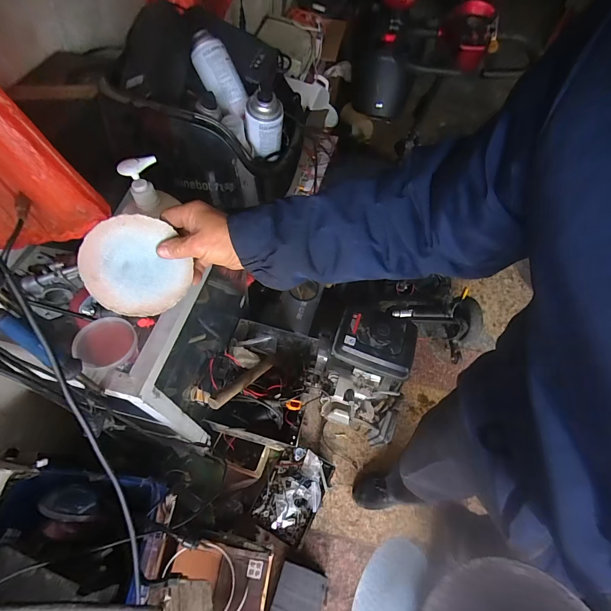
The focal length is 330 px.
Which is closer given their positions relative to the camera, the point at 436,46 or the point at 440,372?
the point at 436,46

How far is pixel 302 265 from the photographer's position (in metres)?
0.374

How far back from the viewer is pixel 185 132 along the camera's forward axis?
1.616 feet

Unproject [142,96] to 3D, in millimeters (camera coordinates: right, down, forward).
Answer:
(-233, -300, 466)

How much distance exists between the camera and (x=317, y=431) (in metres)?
1.199

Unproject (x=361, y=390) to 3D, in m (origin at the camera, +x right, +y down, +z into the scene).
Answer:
(0.174, 0.266, 1.017)

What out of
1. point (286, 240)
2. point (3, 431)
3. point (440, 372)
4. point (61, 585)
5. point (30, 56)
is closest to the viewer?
point (286, 240)

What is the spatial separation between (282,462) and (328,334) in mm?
470

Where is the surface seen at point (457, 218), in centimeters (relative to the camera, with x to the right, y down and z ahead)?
(12.2, -7.0, 26.0)

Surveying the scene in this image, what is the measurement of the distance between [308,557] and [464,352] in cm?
98.4

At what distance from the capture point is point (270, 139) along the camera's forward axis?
1.725ft

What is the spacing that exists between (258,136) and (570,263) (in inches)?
19.18

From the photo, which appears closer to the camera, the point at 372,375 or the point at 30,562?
the point at 30,562

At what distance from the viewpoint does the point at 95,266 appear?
1.184 feet

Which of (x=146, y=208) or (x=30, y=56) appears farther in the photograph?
(x=30, y=56)

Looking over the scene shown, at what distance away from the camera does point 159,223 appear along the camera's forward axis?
376 mm

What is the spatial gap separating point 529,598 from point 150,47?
77.2cm

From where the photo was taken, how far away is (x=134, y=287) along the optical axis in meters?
0.383

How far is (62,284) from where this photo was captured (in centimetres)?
47.3

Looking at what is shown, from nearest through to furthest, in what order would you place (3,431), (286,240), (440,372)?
(286,240), (3,431), (440,372)

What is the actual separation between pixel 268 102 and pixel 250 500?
1090mm

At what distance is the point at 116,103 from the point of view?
0.462 metres

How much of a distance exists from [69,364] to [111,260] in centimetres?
13.2
